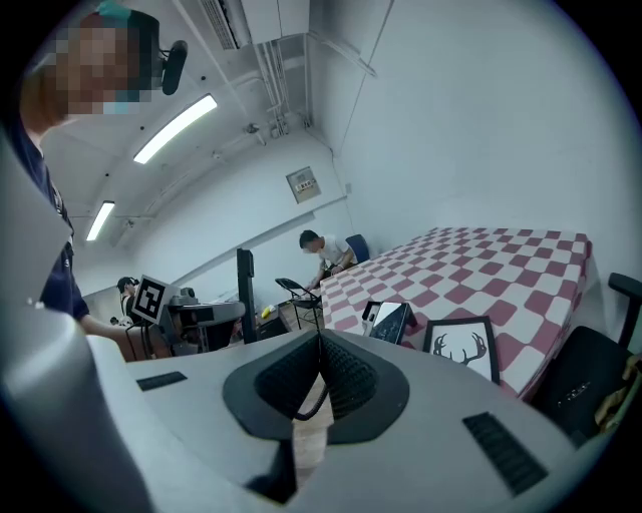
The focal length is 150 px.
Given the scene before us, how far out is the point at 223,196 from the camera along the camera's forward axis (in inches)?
100.76

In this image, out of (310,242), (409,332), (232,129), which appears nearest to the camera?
(409,332)

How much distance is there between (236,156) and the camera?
8.101 feet

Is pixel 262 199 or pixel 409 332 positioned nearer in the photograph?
pixel 409 332

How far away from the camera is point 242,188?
2.564m

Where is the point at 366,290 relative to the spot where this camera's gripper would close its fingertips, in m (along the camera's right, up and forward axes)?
(0.217, -0.108, 0.559)

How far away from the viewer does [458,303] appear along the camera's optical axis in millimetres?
327

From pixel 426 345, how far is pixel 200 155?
362.2 centimetres

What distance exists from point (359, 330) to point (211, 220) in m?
3.295

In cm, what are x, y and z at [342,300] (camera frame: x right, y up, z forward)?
(10.0, -20.7, 67.3)

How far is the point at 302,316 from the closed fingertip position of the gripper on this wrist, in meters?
2.363

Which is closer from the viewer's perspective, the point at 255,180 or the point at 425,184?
the point at 425,184

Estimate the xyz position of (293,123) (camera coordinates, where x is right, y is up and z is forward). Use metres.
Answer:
(-0.513, 2.467, 2.291)

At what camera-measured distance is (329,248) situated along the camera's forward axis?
183.1cm

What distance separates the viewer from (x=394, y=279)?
63.7cm

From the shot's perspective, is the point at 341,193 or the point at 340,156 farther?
the point at 341,193

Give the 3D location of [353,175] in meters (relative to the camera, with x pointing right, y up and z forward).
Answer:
(0.507, 1.226, 2.156)

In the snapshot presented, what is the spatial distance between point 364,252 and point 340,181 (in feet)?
4.731

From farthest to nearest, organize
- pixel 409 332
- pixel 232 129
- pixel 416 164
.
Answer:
pixel 232 129 > pixel 416 164 > pixel 409 332

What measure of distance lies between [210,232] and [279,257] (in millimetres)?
1521

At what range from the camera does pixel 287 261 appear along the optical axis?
2.843 metres

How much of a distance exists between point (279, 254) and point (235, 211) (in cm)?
120.0

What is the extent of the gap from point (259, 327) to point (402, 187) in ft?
6.335

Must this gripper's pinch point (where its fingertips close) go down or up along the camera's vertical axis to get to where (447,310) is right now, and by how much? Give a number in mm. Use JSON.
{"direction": "down", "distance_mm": 99}

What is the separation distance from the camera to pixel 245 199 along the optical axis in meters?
2.595

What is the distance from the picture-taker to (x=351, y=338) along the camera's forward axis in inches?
3.65

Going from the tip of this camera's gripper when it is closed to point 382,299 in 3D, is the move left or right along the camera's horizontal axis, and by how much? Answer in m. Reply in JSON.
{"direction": "right", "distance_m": 0.242}
